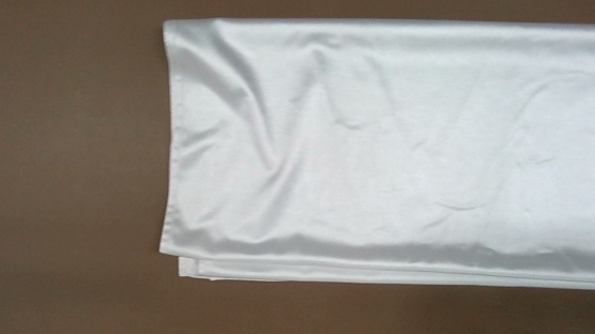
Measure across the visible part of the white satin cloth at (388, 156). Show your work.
Physical span ≈ 35.0 cm
Endpoints: (386, 281), (391, 21)
Span in the image = sqrt((391 - 386)^2 + (281 - 21)^2) = 260 px
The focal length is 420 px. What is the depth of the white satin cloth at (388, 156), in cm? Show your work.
Depth = focal length * physical span / span in the image = 420 * 35.0 / 260 = 56.5 cm
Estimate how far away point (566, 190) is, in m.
0.561
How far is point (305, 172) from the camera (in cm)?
57.0
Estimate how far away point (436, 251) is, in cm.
57.1
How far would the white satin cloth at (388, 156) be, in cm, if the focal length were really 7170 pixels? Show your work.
Depth = focal length * physical span / span in the image = 7170 * 35.0 / 260 = 965.2 cm
